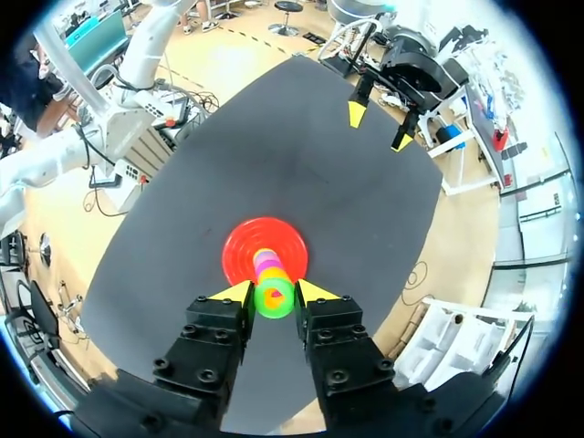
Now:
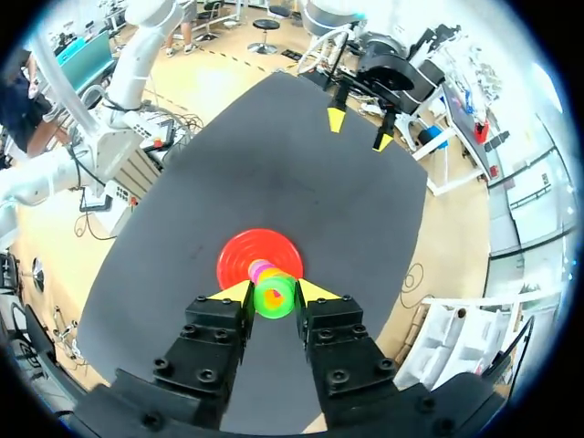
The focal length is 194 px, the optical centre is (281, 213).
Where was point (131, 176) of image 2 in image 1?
[142, 154]
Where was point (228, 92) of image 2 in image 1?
[246, 72]
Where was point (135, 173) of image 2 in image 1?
[146, 152]
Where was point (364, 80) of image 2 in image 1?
[389, 76]
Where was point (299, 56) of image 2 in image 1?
[321, 40]
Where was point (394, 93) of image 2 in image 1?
[419, 93]
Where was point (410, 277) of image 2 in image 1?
[413, 275]
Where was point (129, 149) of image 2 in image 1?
[140, 128]
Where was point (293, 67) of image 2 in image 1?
[314, 50]
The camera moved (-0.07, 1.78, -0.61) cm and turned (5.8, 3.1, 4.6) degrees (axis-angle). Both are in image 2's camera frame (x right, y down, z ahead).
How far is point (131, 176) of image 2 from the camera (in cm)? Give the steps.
Match in image 1: (142, 154)
Lens distortion: too large to triangulate
Depth by eye ≈ 48.0 cm
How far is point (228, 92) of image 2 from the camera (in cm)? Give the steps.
Match in image 1: (246, 72)
Lens distortion: too large to triangulate
Depth by eye ≈ 137.0 cm
